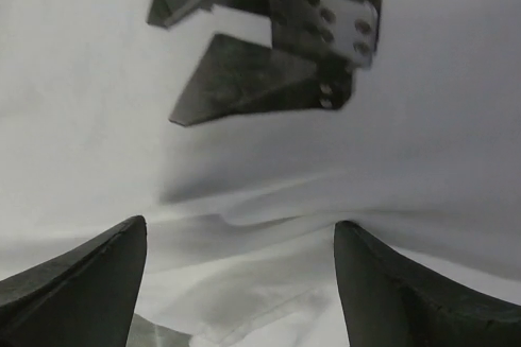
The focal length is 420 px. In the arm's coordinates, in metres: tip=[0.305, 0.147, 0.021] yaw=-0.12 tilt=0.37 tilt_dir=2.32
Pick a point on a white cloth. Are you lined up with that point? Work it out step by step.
White cloth: at (43, 87)
Going straight down, the gripper lands at: (246, 210)
Error right in the image ≈ -0.074 m
Error up in the image ≈ 0.042 m
Image right, in the arm's axes = (cos(yaw), sin(yaw)) = (cos(-0.12), sin(-0.12)) = (0.993, -0.120)
Image up, in the arm's axes = (-sin(yaw), cos(yaw)) = (0.120, 0.993)
Move = error right × image right + error up × image up = -0.074 × (0.993, -0.120) + 0.042 × (0.120, 0.993) = (-0.068, 0.051) m
Target = tip + move = (0.305, 0.147) + (-0.068, 0.051) = (0.237, 0.198) m
Length of the move = √((-0.068)² + 0.051²) = 0.085 m
Lined up (within 0.02 m)? 0.085 ≥ 0.02, so no
